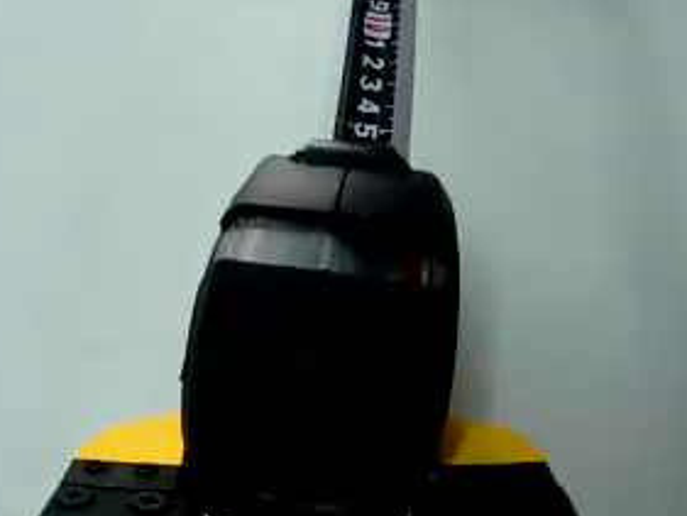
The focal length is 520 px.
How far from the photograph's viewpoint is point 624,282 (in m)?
0.16

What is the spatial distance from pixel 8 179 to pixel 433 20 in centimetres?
19.2

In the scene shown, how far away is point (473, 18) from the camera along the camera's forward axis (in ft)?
0.66

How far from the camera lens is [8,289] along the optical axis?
0.16 metres

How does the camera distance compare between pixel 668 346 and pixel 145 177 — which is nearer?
pixel 668 346

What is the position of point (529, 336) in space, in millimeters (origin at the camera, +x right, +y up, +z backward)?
(59, -26, -156)

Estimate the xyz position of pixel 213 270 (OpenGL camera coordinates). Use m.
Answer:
(-0.020, -0.002, -0.077)

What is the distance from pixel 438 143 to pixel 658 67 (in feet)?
0.39

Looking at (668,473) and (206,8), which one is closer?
(668,473)

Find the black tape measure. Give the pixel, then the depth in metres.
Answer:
(319,348), 0.077 metres

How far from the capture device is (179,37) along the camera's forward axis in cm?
20.0

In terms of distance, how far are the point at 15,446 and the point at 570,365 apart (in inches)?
7.33

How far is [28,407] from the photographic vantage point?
0.15m

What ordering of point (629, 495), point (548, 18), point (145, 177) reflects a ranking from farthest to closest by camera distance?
1. point (548, 18)
2. point (145, 177)
3. point (629, 495)

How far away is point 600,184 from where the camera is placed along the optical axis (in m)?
0.17

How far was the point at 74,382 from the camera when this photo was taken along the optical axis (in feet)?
0.50

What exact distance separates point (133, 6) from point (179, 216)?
0.388ft

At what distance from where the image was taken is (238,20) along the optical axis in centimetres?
20.3
